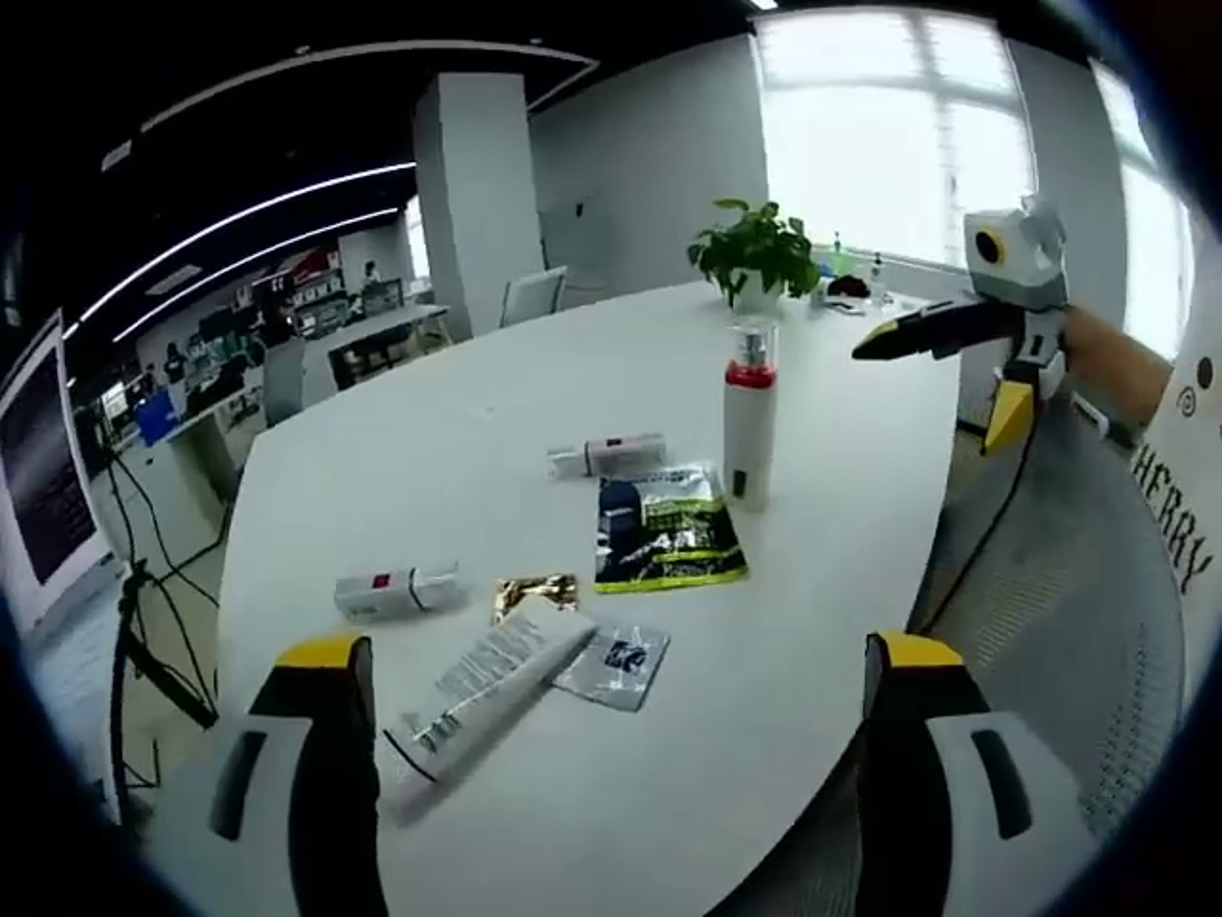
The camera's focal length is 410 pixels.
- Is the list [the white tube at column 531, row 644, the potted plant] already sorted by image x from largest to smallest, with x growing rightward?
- No.
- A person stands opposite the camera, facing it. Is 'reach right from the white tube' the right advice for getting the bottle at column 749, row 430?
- No.
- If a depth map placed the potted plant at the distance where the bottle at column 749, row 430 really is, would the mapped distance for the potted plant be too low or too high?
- Too low.
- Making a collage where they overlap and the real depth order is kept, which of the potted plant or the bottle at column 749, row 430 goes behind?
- The potted plant.
